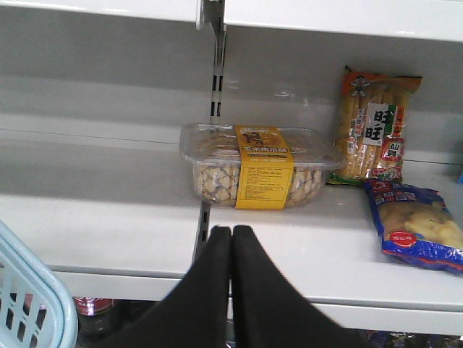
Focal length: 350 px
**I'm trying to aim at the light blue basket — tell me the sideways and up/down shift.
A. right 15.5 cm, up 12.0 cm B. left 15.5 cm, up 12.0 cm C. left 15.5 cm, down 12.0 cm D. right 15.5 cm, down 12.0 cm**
C.

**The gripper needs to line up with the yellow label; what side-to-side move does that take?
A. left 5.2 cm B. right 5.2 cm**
B.

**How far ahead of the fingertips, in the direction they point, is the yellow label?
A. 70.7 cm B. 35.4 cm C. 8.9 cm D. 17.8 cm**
B.

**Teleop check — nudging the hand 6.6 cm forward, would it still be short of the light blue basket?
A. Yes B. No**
A.

